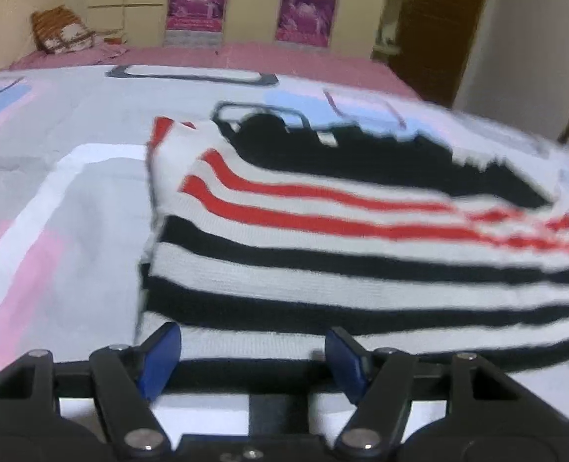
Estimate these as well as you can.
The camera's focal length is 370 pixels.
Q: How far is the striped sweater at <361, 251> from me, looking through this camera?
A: ~22.0 cm
